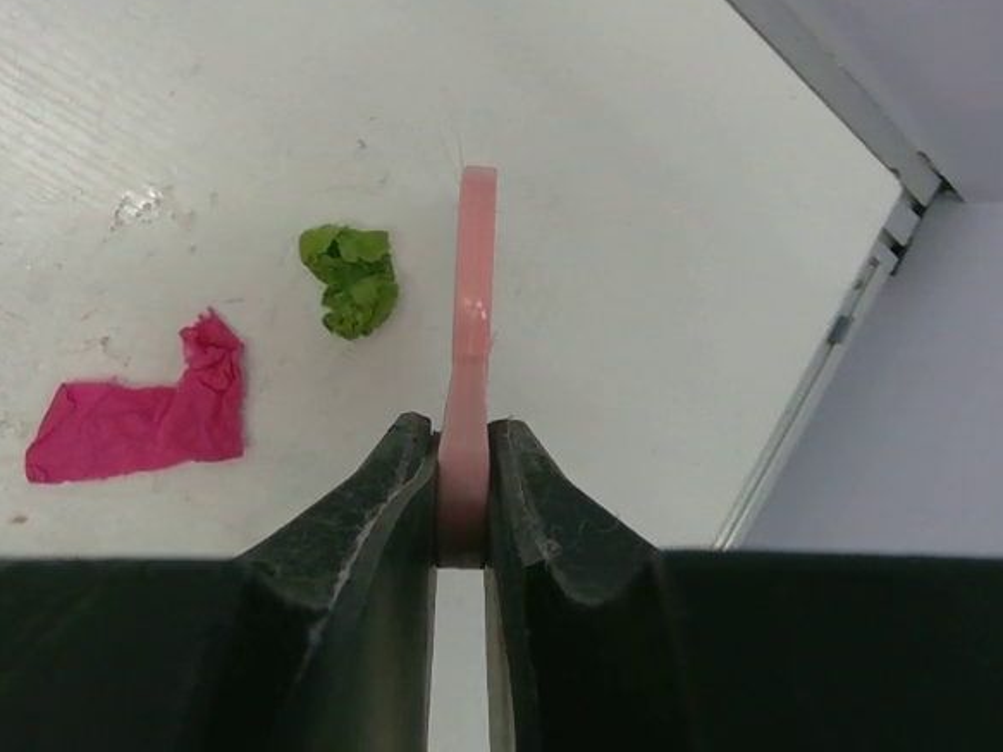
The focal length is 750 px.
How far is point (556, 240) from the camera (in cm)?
35.1
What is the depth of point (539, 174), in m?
0.343
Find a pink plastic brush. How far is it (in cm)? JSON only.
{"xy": [472, 271], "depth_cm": 19.0}
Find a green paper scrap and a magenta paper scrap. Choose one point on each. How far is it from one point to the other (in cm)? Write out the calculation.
Green paper scrap: at (350, 279), depth ≈ 30.2 cm
Magenta paper scrap: at (143, 417), depth ≈ 29.1 cm
Difference in the image plane ≈ 9.6 cm
Depth difference = 30.2 - 29.1 = 1.1 cm
Straight-line distance = √(difference in the image plane² + depth difference²) = √(9.6² + 1.1²) = 9.7 cm
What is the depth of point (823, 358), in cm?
44.2
